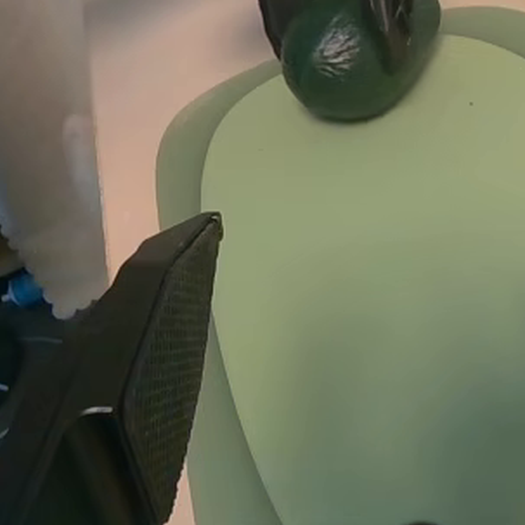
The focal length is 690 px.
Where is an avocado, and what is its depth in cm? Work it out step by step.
Position in the image: (338, 75)
Opposite edges: (361, 3), (363, 118)
Size in pixels = √((363 - 361)² + (118 - 3)²) = 115 px
Actual size ≈ 5.2 cm
Depth = focal length · actual size / size in pixels = 690 · 5.2 / 115 = 31.2 cm
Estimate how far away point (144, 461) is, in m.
0.085
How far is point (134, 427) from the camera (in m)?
0.082
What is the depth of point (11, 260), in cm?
116.4
